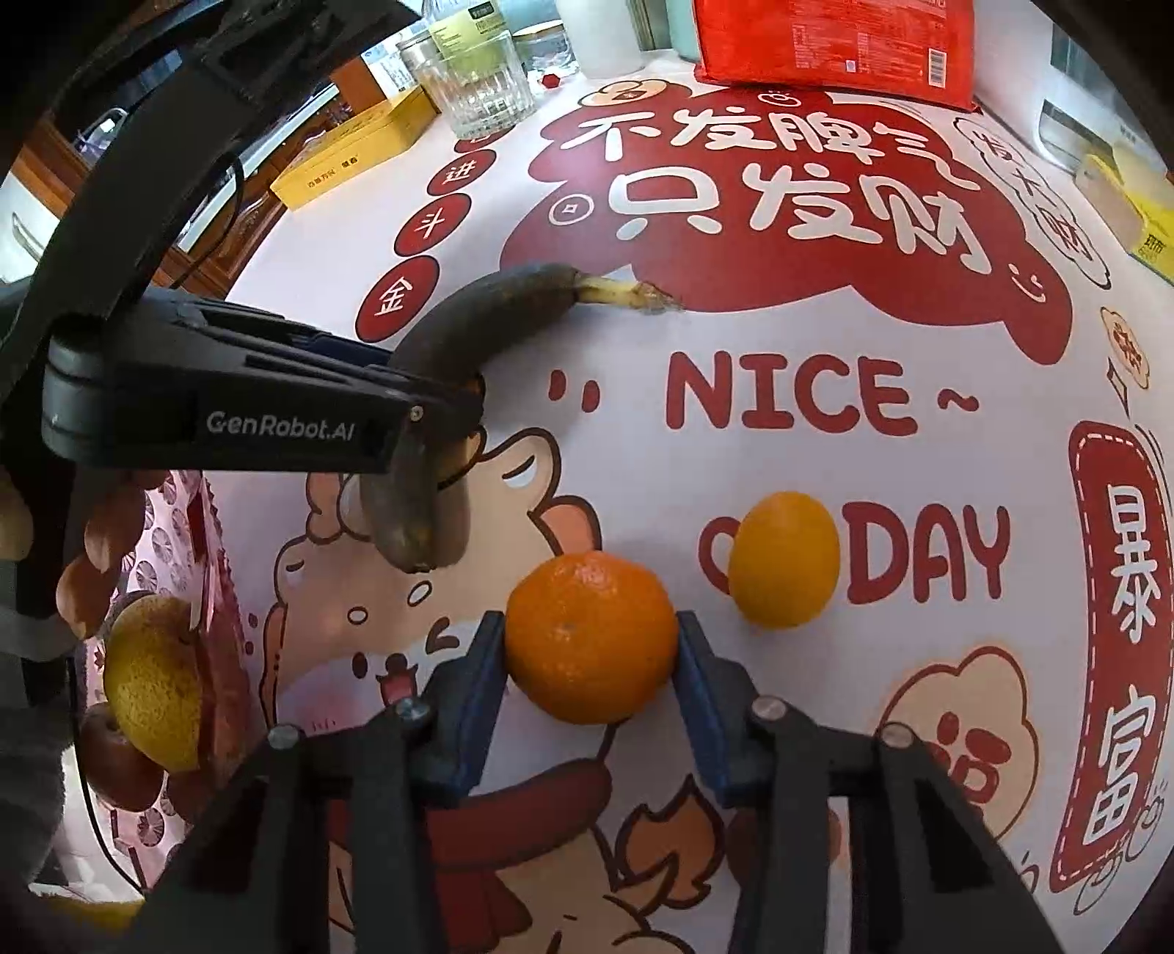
Prompt: check: width of the orange at (588, 621) < 20 millimeters?
Response: no

Prompt: depth from camera for the orange at (588, 621)
I need it in millimetres.
Response: Around 97 millimeters.

